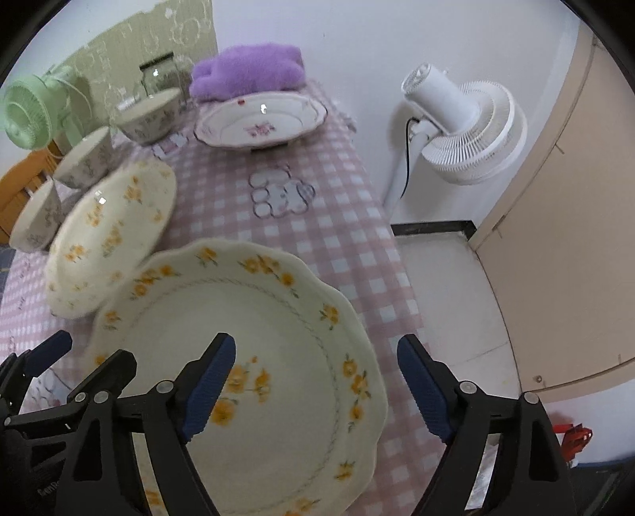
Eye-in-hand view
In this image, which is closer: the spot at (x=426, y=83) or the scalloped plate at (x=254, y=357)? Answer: The scalloped plate at (x=254, y=357).
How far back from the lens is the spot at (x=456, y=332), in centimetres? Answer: Around 90.0 centimeters.
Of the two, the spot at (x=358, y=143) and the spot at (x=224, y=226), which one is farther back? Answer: The spot at (x=358, y=143).
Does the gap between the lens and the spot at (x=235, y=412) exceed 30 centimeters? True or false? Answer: False.
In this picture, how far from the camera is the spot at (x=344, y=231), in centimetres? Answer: Around 21.4 centimeters.
